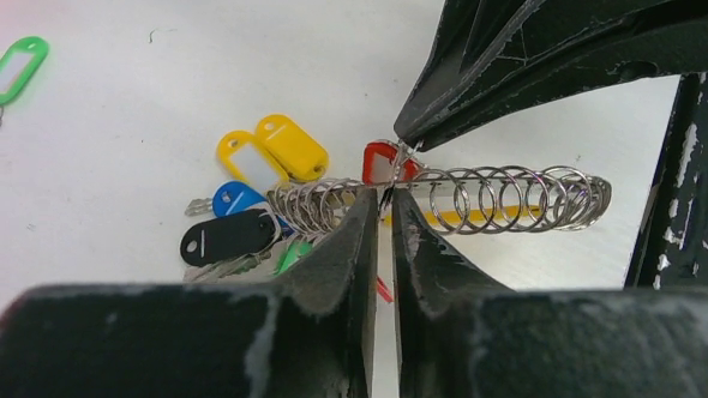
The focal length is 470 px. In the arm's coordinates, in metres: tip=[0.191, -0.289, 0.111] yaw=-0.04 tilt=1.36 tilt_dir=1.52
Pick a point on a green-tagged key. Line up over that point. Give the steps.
Green-tagged key: pixel (25, 55)
Going straight down, the gripper lands at: (376, 266)
Error right in the image ≈ -0.205 m
Error up in the image ≈ 0.117 m
Image right, in the arm's axes = (cos(yaw), sin(yaw)) = (cos(-0.04), sin(-0.04)) = (0.999, -0.040)
Image up, in the arm's axes = (-sin(yaw), cos(yaw)) = (0.040, 0.999)
Move = error right × image right + error up × image up = -0.205 × (0.999, -0.040) + 0.117 × (0.040, 0.999) = (-0.200, 0.125) m
Target = tip + move = (0.191, -0.289) + (-0.200, 0.125) = (-0.009, -0.164) m
Length of the move = √((-0.200)² + 0.125²) = 0.236 m
Lined up to begin with (within 0.02 m)? 0.236 ≥ 0.02, so no
